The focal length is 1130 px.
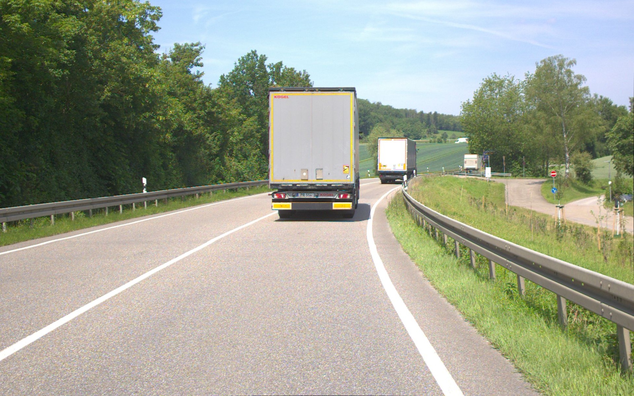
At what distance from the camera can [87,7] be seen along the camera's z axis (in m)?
41.4

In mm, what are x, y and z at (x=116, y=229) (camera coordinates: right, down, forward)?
(-4991, 883, 28409)

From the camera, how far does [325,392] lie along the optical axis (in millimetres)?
7923

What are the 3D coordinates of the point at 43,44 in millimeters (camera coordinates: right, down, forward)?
(-7492, -4104, 31175)

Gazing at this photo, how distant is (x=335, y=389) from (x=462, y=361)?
1.61 m

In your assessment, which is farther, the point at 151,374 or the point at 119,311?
the point at 119,311

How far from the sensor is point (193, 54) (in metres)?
62.9

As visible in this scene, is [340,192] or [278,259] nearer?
[278,259]

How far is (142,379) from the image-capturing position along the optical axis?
838 centimetres

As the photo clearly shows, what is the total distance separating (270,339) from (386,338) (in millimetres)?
1063

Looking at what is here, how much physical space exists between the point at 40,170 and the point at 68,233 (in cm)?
867

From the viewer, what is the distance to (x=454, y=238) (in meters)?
19.8

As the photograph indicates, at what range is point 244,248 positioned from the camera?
72.6ft

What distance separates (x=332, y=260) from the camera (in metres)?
18.9

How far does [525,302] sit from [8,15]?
96.1 feet

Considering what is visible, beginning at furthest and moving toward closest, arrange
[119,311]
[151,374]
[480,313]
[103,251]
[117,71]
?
1. [117,71]
2. [103,251]
3. [119,311]
4. [480,313]
5. [151,374]

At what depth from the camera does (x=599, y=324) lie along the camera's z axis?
9824 millimetres

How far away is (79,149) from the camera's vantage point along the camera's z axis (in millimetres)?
42836

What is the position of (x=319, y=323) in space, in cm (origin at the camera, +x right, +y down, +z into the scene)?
(5, 129, 1129)

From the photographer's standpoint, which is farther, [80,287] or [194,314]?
[80,287]

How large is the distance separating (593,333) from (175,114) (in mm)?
40773

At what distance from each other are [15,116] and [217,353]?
90.0 ft

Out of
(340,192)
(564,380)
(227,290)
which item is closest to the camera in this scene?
(564,380)
